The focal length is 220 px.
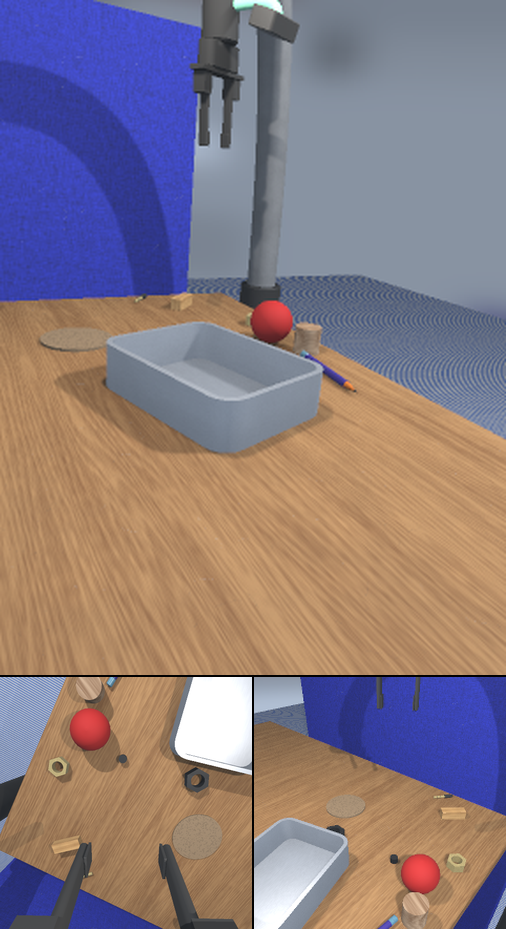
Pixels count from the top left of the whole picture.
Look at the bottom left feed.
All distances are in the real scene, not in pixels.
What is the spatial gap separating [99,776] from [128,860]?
7.51 inches

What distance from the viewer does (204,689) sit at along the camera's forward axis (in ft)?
1.213

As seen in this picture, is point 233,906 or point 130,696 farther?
point 233,906

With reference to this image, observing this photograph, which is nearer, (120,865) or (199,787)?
(199,787)

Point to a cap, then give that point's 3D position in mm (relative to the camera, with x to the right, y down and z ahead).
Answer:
(123, 758), at (-5, -80, 398)

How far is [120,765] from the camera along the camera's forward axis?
1.357ft

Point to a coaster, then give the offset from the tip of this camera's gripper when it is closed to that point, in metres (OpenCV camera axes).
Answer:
(197, 836), offset (0.145, 0.035, 0.298)

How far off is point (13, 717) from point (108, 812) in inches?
45.43

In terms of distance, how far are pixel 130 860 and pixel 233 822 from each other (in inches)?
8.78

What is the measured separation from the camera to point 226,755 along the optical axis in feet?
1.312

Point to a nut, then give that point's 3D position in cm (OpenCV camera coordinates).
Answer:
(202, 782), at (14.1, -3.7, 40.7)

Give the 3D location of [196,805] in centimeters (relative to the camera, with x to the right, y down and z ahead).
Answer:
(13.7, 0.6, 43.3)

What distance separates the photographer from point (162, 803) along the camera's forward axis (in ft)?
1.421

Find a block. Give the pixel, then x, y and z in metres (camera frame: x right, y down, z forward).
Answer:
(67,844), at (-0.119, 0.084, 0.442)

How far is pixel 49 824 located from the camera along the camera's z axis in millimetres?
453

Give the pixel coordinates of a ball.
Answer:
[89,729]

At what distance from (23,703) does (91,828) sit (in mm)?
1126

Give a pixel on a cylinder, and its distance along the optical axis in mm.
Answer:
(90, 689), 340 mm

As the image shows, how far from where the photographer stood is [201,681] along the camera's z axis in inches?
14.41

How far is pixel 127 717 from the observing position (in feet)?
1.275

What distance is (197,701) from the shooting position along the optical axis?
37.5 centimetres

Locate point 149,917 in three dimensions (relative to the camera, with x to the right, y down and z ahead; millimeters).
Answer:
(56, 267, 516)

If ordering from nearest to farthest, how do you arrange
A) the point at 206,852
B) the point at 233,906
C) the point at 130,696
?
the point at 130,696
the point at 206,852
the point at 233,906
